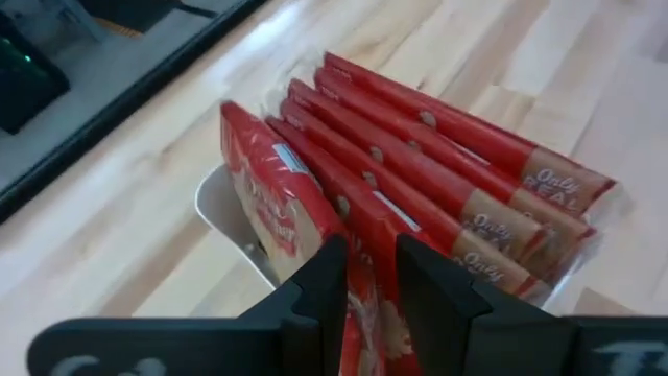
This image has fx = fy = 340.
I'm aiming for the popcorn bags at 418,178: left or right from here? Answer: With the gripper as reference, the popcorn bags at 418,178 sits to the right.
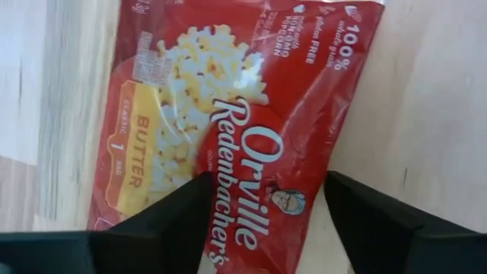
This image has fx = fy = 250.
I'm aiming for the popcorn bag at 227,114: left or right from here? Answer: With the gripper as reference, the popcorn bag at 227,114 sits to the left.
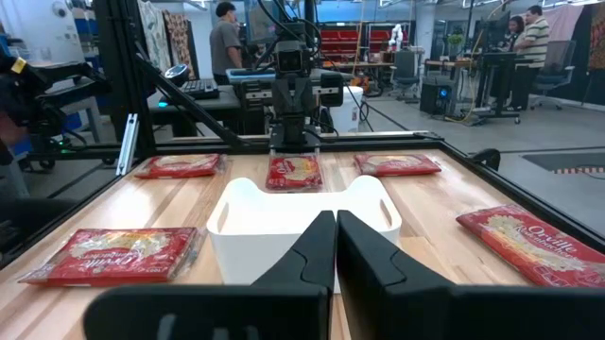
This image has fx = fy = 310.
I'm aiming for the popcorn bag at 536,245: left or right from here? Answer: With the gripper as reference, the popcorn bag at 536,245 sits to the right.
